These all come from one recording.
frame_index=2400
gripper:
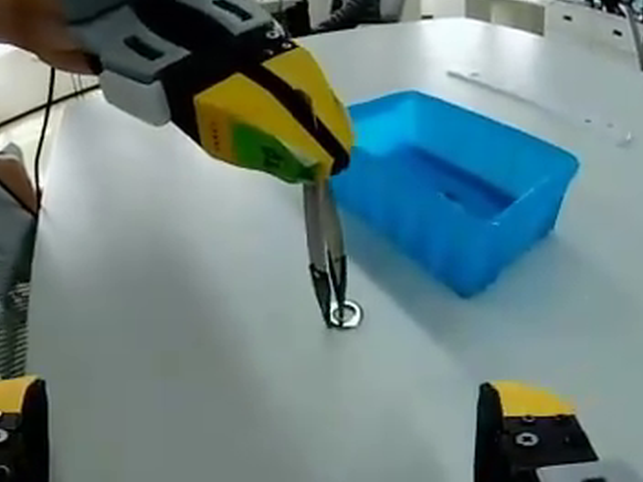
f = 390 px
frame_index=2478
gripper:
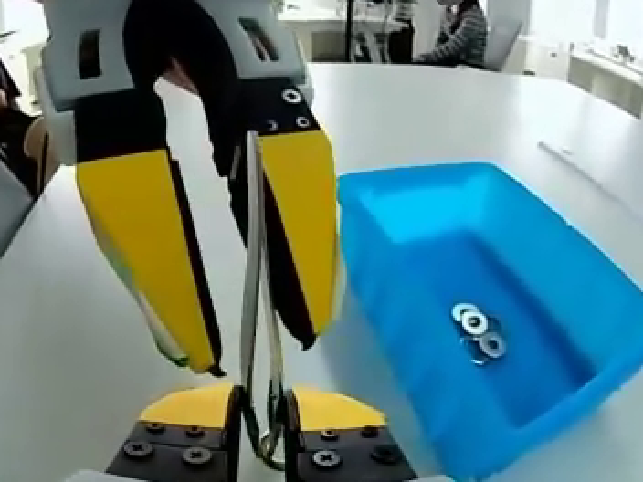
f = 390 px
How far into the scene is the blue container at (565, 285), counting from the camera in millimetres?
187 mm

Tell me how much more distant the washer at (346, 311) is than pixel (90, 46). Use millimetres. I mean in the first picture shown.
79 mm

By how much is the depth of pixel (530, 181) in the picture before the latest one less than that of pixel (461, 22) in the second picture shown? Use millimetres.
1565 mm

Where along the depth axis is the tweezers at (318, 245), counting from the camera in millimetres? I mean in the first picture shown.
152 mm

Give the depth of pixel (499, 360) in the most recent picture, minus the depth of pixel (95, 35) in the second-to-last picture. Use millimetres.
52 mm

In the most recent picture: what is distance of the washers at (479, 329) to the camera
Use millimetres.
185 mm

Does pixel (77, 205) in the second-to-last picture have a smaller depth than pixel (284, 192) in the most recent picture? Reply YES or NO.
NO

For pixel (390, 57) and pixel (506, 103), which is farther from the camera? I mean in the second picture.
pixel (390, 57)

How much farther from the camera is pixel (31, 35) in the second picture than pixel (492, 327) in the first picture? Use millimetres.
2578 mm

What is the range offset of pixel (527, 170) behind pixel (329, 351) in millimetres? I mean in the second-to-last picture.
64 mm

